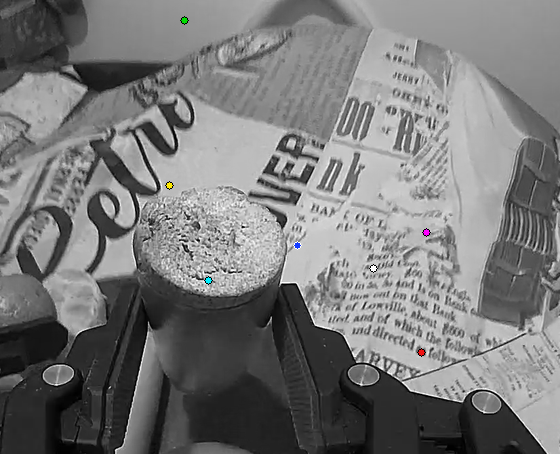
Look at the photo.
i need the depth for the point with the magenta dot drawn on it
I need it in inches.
11.8
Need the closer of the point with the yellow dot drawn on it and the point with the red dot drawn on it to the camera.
point with the red dot drawn on it
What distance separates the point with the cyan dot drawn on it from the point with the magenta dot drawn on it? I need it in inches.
9.6
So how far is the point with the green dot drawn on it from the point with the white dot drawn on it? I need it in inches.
52.5
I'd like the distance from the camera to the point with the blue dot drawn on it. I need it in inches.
12.1
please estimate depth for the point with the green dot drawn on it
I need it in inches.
51.8
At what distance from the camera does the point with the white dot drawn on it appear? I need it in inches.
11.2
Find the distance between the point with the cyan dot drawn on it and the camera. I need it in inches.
3.6
